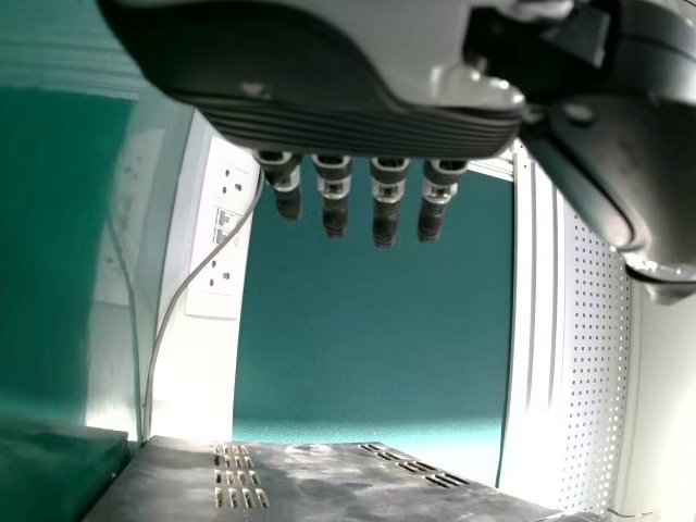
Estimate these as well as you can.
> Tell me the distance from the viewpoint to point column 241, row 351. Answer in meters. A rough figure will do.
0.50
> What distance is point column 507, row 294 from the camera at in meters? A rough figure will do.
0.67
> distance from point column 507, row 294 to point column 552, row 365 in meters? A rough figure will do.
0.16
> Can you measure point column 539, row 472 to point column 241, row 351 in meters? A rough figure will do.
0.55
